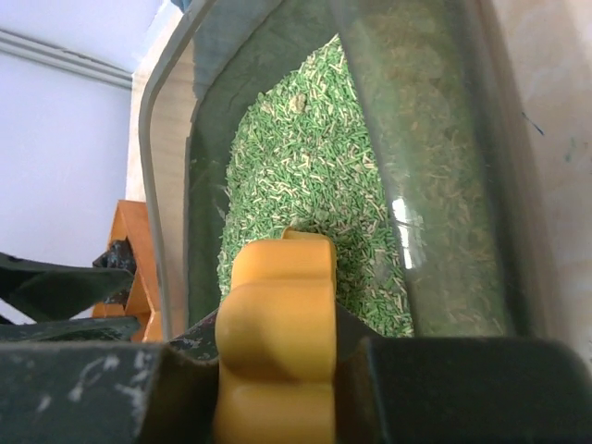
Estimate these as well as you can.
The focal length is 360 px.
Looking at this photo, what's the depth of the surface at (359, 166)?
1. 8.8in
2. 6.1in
1
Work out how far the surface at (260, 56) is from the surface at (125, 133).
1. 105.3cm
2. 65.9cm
2
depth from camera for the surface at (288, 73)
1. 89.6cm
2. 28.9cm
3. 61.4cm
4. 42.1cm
2
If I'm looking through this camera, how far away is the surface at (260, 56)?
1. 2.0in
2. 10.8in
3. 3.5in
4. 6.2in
2
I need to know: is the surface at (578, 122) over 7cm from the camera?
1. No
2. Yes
2
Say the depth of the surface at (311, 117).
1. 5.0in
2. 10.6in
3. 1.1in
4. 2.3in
2
